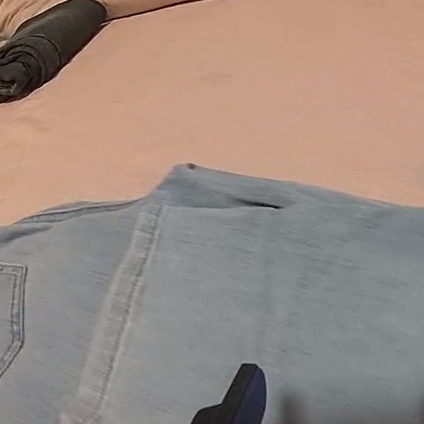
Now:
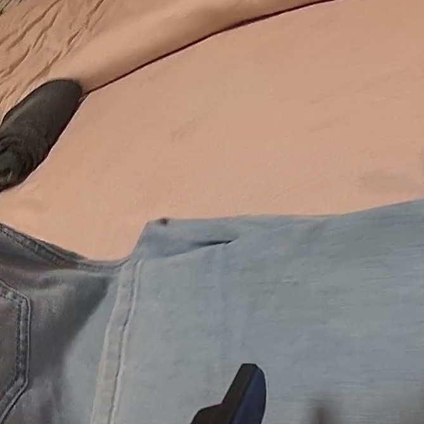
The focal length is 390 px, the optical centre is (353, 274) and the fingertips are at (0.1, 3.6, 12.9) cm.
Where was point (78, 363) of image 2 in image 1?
[75, 312]
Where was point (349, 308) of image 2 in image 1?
[406, 304]
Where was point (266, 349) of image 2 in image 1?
[311, 332]
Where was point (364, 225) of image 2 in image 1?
out of view
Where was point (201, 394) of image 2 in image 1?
[225, 371]
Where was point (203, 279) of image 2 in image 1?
[242, 241]
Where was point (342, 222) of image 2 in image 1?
[409, 214]
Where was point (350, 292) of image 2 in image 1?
[409, 288]
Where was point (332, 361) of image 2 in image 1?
[381, 356]
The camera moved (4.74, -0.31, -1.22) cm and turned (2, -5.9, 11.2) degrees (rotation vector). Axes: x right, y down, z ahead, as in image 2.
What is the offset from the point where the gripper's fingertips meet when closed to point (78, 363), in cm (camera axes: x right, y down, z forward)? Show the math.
In image 1: (75, 312)
Lens distortion: too large to triangulate
Depth ≈ 19.2 cm
Right of the camera ≈ -16.9 cm
Down from the camera ≈ 5.5 cm
From the fingertips = (right, down, depth) - fingertips = (-16.9, 5.5, 19.2) - (0.1, 3.6, 12.9) = (-17.0, 1.9, 6.3) cm
Would closing now pinch that exact spot? no
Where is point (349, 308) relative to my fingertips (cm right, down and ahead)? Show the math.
In image 1: (406, 304)
Lens distortion: small
With the camera's turn undone = (406, 304) rotated by (-2, 5.9, -11.2) degrees = (454, 303)
Shift in x = 454 - 349 = 105 px
Pixels from centre = 454 - 353 = 101 px
Depth = (focal length × move right - pixels from centre × move ahead) / shift = (390 × 4.74 - 101 × (-1.22)) / 105 = (1848.6 - (-123.22)) / 105 = 1971.82 / 105 = 18.8 cm
Right of the camera = (x - centre x) × depth / focal length = (349 - 353) × 18.8 / 390 = -0.2 cm
Down from the camera = (y - centre y) × depth / focal length = (308 - 274) × 18.8 / 390 = 1.6 cm
From the fingertips = (right, down, depth) - fingertips = (-0.2, 1.6, 18.8) - (0.1, 3.6, 12.9) = (-0.3, -2.0, 5.9) cm
Would closing now pinch that exact spot? no
